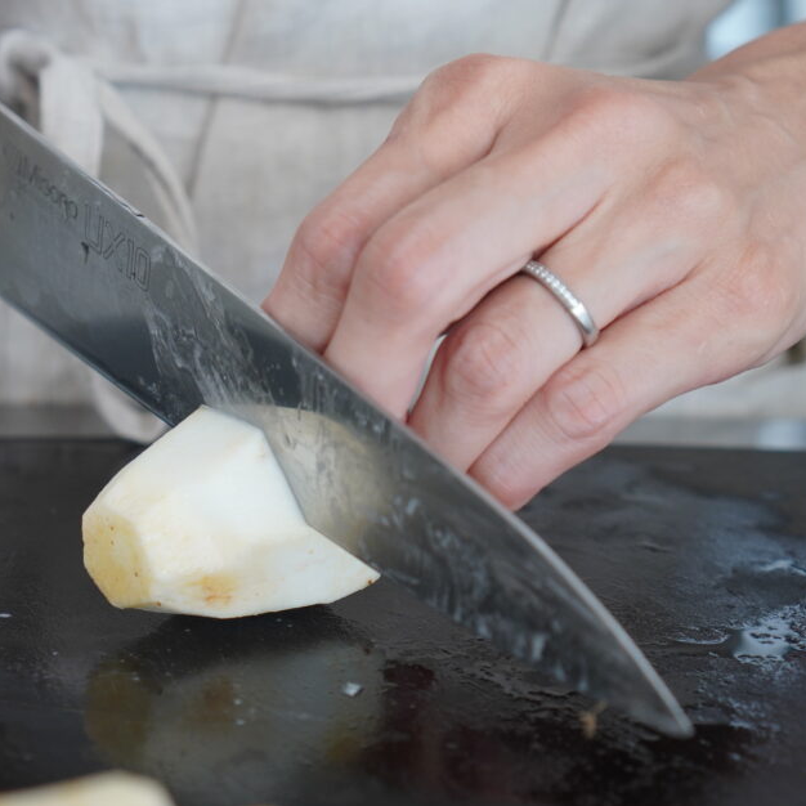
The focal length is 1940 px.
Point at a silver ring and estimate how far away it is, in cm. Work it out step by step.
Location: (565, 300)
Endpoints: (531, 260), (596, 337)
Span in pixels = sqrt((596 - 531)**2 + (337 - 260)**2) = 101 px
True span ~ 1.9 cm
Distance from the camera = focal length * true span / span in pixels = 1940 * 1.9 / 101 = 36.5 cm
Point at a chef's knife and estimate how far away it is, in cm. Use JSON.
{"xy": [258, 384], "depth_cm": 38.0}
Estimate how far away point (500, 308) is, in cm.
36.2
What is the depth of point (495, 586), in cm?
35.6
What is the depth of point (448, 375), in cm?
36.5
